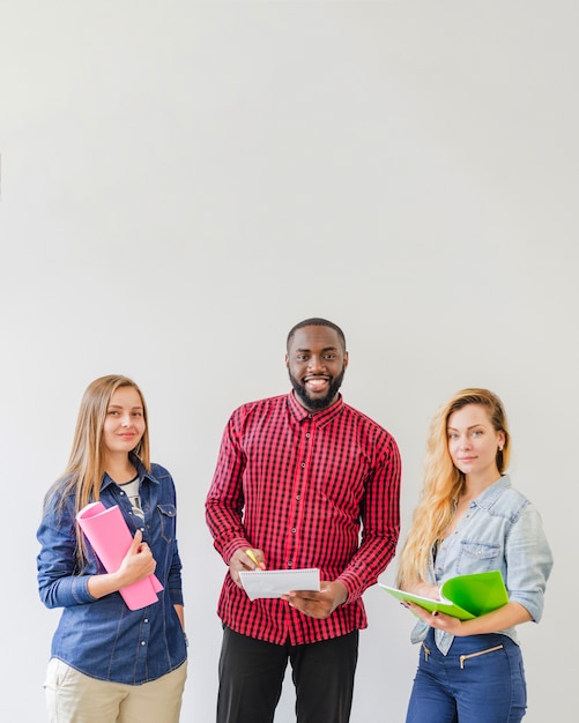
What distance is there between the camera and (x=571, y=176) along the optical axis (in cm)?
307

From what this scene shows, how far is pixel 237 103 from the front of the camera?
3189 mm

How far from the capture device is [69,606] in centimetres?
227

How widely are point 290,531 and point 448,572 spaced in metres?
0.52

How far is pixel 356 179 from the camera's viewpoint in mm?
3125

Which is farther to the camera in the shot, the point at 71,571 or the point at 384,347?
the point at 384,347

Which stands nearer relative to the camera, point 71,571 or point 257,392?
point 71,571

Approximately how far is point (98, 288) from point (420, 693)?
2.06 m

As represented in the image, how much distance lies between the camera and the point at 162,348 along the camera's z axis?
10.4 feet

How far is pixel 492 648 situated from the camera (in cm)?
212

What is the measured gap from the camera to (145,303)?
10.5ft

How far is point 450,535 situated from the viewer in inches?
90.4

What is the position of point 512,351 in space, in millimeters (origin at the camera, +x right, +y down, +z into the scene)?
(917, -40, 3033)

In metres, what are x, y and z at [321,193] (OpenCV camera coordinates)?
(0.14, -0.72, 3.14)

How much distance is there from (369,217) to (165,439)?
4.19ft

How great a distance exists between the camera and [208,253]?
318cm

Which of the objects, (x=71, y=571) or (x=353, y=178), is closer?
(x=71, y=571)

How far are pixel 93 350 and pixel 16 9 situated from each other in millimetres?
1578

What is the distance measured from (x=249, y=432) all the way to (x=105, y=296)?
107cm

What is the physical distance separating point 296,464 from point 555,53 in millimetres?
2054

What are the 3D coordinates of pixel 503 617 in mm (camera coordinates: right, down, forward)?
(589, 706, 2033)
